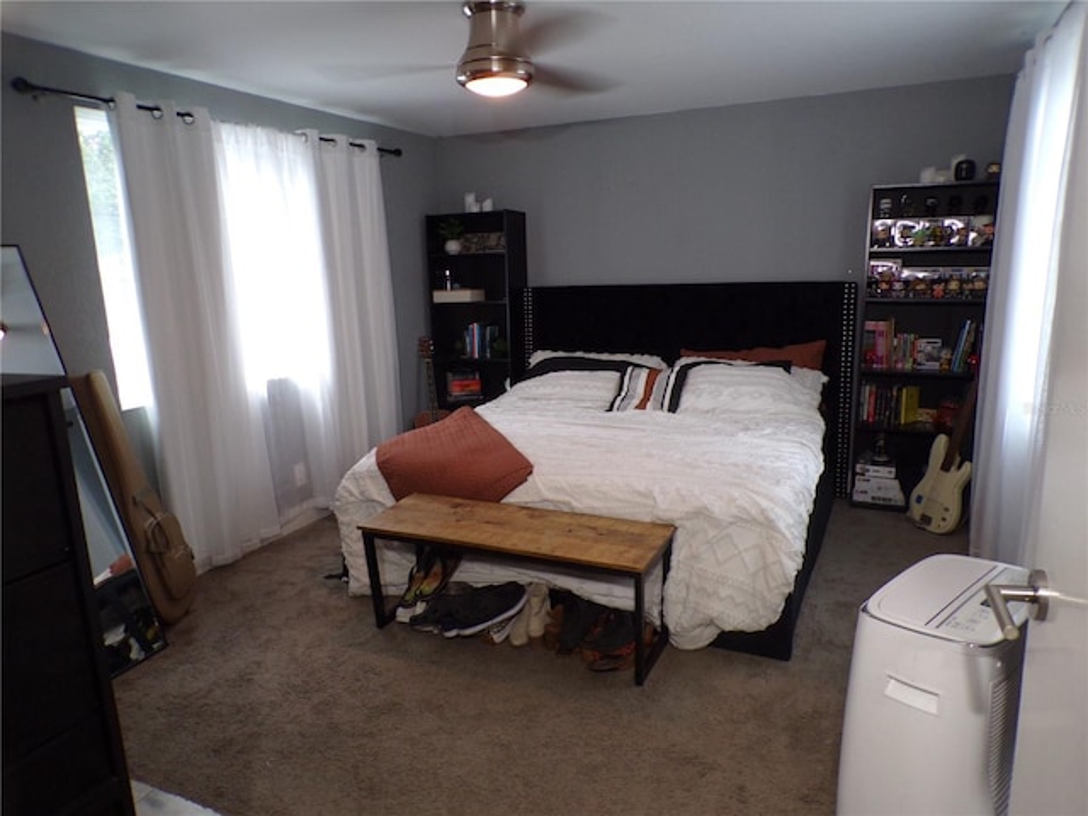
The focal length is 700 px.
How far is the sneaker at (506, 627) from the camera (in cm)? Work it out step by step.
Edge pixels: (484, 637), (524, 613)
Physical span across the line of sight ≈ 16.8 cm
Span in pixels = √((524 − 484)² + (637 − 613)²) = 47 px
Distance = focal length × physical span / span in pixels = 700 × 16.8 / 47 = 250.2 cm
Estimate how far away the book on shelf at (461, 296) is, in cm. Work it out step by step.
Edge pixels: (432, 296), (484, 295)
Physical span across the line of sight ≈ 35.0 cm
Span in pixels = √((484 − 432)² + (296 − 295)²) = 52 px
Distance = focal length × physical span / span in pixels = 700 × 35.0 / 52 = 471.2 cm
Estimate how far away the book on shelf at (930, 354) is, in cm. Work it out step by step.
Edge pixels: (930, 337), (930, 370)
Physical span across the line of sight ≈ 17.3 cm
Span in pixels = 370 − 337 = 33 px
Distance = focal length × physical span / span in pixels = 700 × 17.3 / 33 = 367.0 cm
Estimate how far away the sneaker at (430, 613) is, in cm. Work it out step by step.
Edge pixels: (444, 593), (422, 631)
Physical span across the line of sight ≈ 16.3 cm
Span in pixels = √((444 − 422)² + (631 − 593)²) = 44 px
Distance = focal length × physical span / span in pixels = 700 × 16.3 / 44 = 259.3 cm
